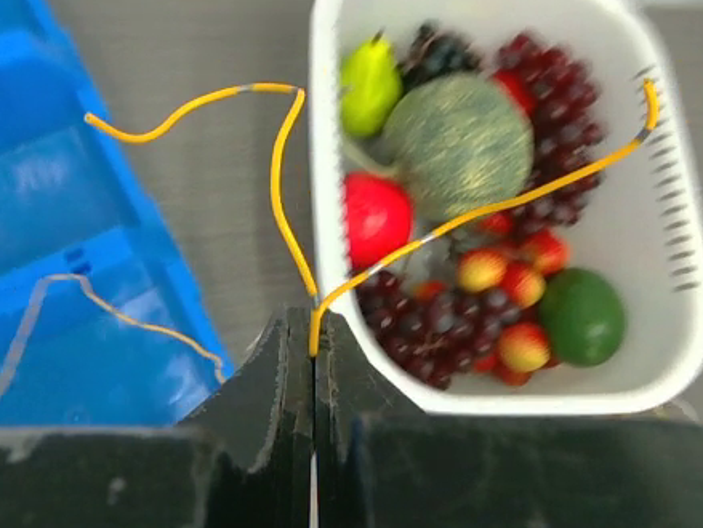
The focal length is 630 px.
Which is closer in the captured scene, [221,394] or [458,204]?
[221,394]

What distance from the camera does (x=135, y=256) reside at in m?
0.385

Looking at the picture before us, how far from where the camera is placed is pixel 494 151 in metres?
0.470

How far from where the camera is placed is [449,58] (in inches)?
20.99

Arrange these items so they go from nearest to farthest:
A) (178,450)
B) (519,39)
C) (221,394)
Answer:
(178,450), (221,394), (519,39)

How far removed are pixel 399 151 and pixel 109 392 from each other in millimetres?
284

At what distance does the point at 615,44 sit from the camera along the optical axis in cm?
51.7

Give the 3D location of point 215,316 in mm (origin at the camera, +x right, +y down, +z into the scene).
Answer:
(-108, 41, 497)

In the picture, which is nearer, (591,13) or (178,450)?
(178,450)

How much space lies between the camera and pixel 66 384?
450mm

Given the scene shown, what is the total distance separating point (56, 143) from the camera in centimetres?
49.3

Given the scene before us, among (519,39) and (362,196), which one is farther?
(519,39)

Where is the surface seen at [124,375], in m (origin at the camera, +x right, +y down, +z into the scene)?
(-0.170, 0.083, 0.464)

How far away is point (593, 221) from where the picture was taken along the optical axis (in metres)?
0.546

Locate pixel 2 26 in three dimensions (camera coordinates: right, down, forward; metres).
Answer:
(-0.291, -0.198, 0.502)

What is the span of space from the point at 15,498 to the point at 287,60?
0.584 metres

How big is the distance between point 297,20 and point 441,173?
237mm

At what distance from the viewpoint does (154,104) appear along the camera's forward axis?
0.528 metres

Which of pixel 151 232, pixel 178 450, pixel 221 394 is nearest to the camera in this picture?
pixel 178 450

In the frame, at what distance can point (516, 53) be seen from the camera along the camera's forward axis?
54.5 cm

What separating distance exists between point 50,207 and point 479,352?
1.145 feet

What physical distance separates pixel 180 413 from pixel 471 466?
1.531 feet

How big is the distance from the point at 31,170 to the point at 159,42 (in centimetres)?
16.1
